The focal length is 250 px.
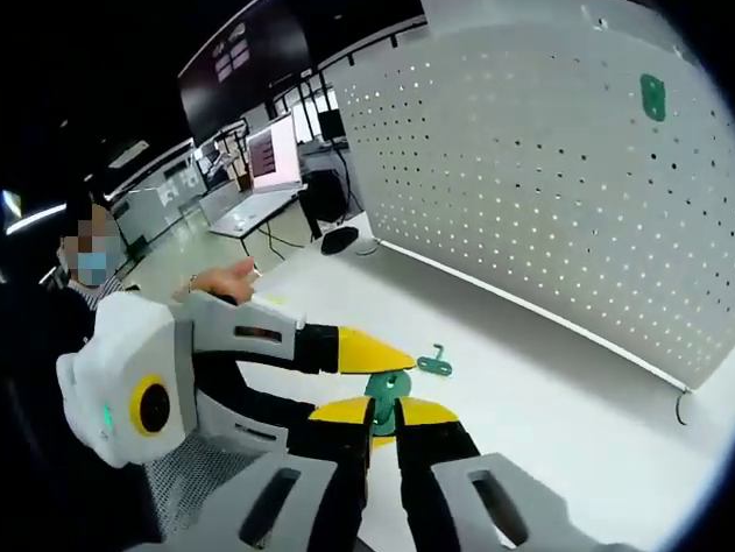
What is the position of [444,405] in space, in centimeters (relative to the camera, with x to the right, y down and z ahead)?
(8.6, 14.7, 24.1)

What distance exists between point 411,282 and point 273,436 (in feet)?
1.119

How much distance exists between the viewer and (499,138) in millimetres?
213

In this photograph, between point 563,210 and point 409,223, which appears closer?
point 563,210

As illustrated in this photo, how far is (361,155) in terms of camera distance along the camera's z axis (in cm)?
42.0

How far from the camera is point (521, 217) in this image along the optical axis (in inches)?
9.83

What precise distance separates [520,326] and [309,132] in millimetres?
5149

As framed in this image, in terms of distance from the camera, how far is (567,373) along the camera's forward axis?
0.695 feet

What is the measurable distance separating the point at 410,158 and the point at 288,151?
1.586ft

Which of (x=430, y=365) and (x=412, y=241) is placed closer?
(x=430, y=365)

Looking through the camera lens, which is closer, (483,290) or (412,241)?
(483,290)

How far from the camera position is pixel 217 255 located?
303.6cm

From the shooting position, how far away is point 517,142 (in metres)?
0.199

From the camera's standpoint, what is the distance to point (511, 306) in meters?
0.320

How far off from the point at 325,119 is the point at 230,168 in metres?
2.517

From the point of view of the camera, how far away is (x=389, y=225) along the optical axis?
1.565ft

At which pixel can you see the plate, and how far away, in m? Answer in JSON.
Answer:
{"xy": [388, 386], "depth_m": 0.129}

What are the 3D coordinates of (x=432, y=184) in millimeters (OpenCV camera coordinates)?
(94, -135, 335)
